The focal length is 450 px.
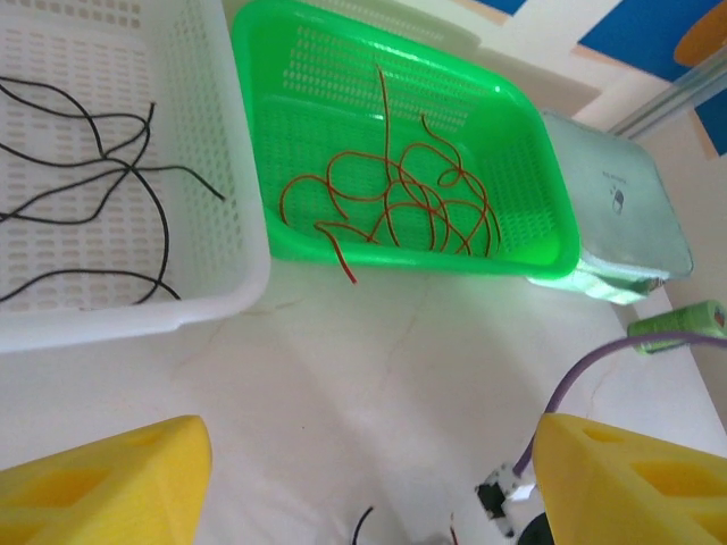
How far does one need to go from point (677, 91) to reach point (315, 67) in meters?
0.639

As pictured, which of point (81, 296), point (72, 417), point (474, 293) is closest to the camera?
point (72, 417)

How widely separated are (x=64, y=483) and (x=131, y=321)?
0.611ft

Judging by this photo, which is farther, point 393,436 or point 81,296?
point 393,436

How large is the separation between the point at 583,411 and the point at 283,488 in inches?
14.62

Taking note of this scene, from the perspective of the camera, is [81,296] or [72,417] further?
[81,296]

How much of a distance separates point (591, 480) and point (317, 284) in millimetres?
363

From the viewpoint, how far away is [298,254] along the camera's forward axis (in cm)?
33.0

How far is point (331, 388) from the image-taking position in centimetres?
39.1

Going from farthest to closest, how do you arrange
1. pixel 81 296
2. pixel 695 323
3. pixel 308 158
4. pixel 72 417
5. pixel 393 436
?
pixel 695 323, pixel 308 158, pixel 393 436, pixel 81 296, pixel 72 417

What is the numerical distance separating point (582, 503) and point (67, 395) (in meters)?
0.332

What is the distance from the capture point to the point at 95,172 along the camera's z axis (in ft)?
1.178

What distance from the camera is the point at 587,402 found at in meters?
0.536

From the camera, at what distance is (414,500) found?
1.274 ft

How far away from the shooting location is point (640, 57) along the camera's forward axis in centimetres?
66.3

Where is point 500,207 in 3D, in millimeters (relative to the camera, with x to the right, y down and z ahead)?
(171, -81, 562)

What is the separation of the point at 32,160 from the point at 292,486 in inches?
12.60

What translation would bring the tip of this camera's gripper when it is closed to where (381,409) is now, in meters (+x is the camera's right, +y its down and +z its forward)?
(0.014, 0.090, 0.313)

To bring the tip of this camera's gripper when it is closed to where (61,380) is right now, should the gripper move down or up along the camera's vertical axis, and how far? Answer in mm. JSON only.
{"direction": "down", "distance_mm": 40}

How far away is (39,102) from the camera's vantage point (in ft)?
1.179

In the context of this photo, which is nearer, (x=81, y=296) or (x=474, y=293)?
(x=81, y=296)

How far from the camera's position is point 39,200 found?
0.332 meters

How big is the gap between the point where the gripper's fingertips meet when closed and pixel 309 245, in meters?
0.241

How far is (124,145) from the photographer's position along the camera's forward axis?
1.241 ft

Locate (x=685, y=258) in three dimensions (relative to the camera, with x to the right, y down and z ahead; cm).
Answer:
(43.3, -1.8, 59.6)

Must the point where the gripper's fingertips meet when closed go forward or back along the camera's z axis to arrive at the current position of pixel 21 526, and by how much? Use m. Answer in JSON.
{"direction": "back", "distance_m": 0.034}

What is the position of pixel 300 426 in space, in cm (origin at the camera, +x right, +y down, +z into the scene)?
(-5.2, 12.7, 36.7)
